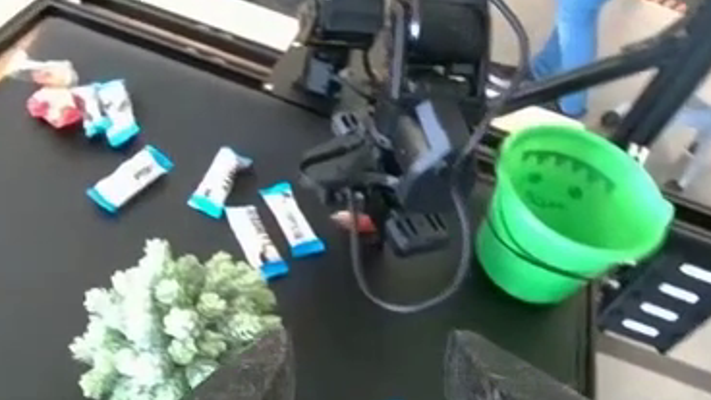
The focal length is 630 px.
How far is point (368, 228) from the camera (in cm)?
67.3
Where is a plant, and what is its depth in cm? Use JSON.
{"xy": [172, 327], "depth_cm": 40.6}
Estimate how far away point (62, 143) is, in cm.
67.4
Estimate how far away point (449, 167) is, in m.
0.467
